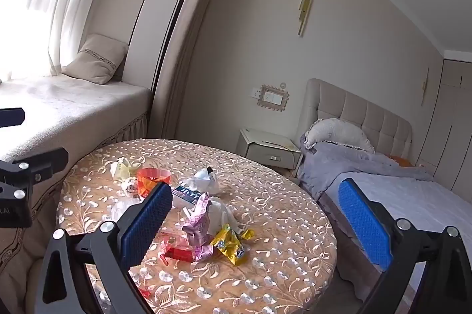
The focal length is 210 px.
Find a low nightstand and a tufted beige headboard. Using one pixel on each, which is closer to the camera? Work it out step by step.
Low nightstand: pixel (267, 149), depth ≈ 155.2 cm
Tufted beige headboard: pixel (388, 131), depth ≈ 215.0 cm
Depths: 155.2 < 215.0
Closer: low nightstand
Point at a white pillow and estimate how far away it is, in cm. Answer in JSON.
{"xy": [336, 131], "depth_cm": 170.5}
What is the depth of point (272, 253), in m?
0.381
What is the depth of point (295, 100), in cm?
188.8
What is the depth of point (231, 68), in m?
1.682
